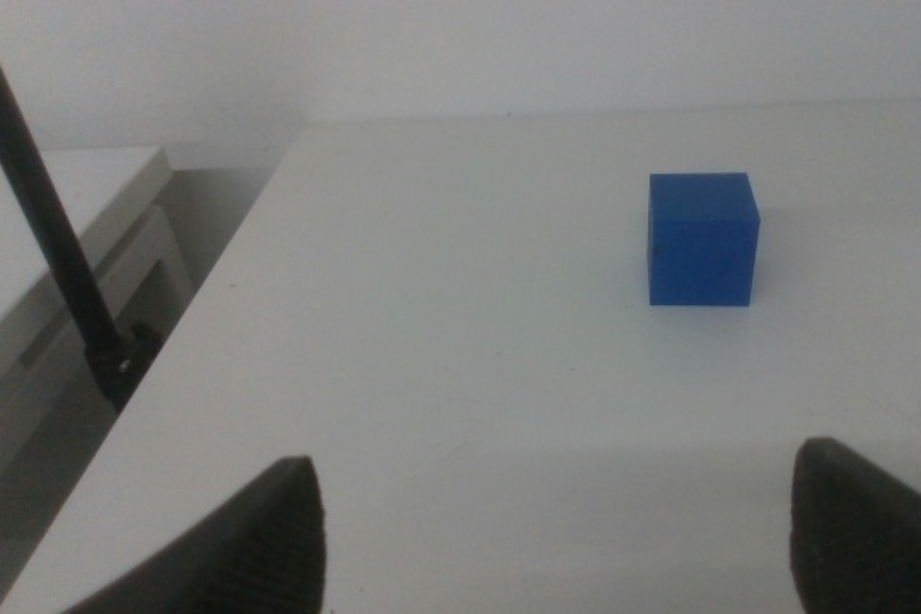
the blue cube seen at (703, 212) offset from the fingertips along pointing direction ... 0.245 m
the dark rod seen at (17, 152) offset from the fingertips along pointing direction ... 0.281 m
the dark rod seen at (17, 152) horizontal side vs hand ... left
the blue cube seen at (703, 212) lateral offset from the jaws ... right: 0.072 m
